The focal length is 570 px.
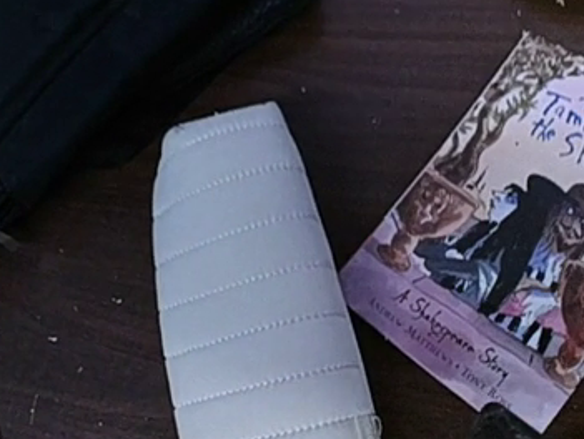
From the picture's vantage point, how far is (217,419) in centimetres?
23.0

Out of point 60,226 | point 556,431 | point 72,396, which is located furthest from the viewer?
point 60,226

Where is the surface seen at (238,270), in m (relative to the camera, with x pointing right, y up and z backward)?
(-0.023, -0.023, -0.250)

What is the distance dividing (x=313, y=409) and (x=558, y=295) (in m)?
0.125

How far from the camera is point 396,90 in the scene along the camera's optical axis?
1.064 feet

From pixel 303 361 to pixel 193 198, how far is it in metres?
0.096

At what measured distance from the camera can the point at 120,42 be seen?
31.3 centimetres

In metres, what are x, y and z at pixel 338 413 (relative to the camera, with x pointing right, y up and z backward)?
(0.020, -0.079, -0.221)

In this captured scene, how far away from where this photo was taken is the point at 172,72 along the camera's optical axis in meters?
0.339

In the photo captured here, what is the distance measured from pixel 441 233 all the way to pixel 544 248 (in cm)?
5.3

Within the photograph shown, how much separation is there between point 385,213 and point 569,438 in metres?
0.150

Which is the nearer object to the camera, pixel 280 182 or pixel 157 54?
pixel 280 182

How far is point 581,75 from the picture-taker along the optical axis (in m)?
0.293

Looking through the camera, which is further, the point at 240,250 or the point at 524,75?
the point at 524,75

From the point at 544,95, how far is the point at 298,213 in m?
0.160

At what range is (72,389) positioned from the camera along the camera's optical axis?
0.292 meters

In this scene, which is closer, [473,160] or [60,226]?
[473,160]

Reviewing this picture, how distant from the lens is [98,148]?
343mm

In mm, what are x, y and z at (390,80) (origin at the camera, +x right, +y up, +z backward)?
(60, 82, -328)

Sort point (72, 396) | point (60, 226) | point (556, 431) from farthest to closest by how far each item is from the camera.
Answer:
point (60, 226)
point (72, 396)
point (556, 431)

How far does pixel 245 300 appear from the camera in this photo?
0.245 meters

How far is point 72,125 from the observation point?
307mm

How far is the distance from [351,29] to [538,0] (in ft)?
0.420
